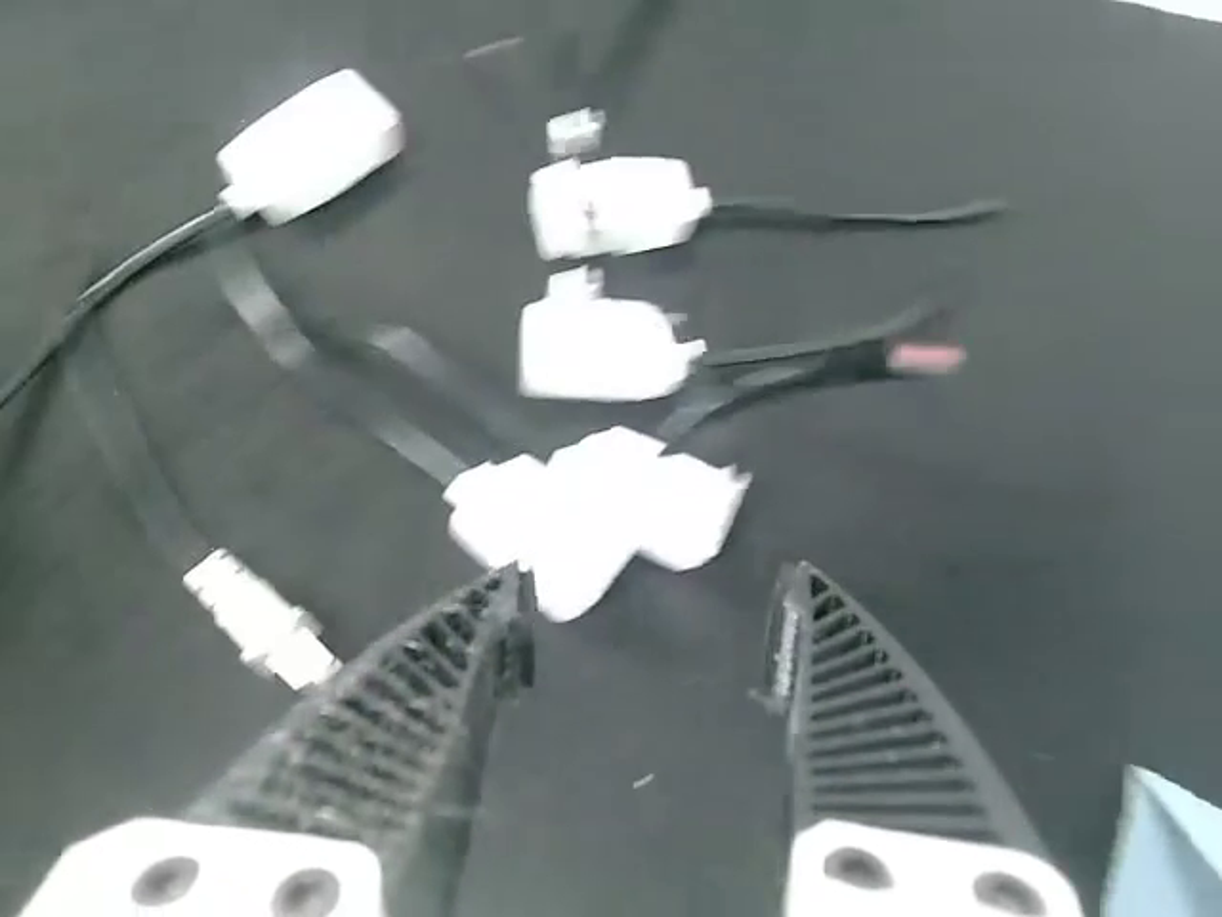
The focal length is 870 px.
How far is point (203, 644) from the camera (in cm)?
26.1
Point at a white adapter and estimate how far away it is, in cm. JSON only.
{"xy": [306, 144], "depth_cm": 29.9}
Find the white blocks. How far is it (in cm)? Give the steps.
Position in the image: (596, 348)
Endpoints: (518, 335), (676, 335)
Size in the image = 676 - 518 = 158 px
Physical size ≈ 5.7 cm
Depth = focal length × physical size / size in the image = 870 × 5.7 / 158 = 31.4 cm
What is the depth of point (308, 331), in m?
0.292
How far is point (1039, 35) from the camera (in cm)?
37.3
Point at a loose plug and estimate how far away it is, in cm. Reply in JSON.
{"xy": [258, 616], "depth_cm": 26.6}
